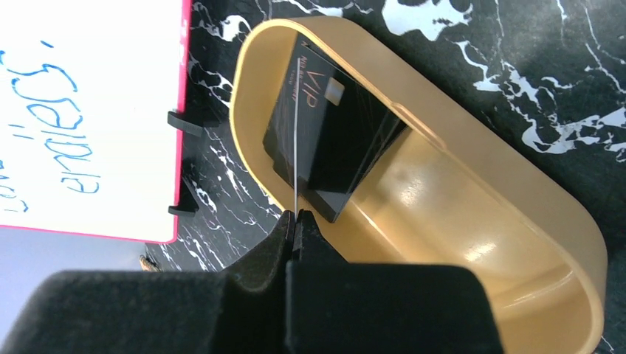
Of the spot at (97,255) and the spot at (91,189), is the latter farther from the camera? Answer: Nope
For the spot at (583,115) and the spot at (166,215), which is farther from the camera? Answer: The spot at (166,215)
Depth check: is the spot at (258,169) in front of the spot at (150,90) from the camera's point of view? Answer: Yep
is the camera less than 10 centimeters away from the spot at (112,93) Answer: Nope
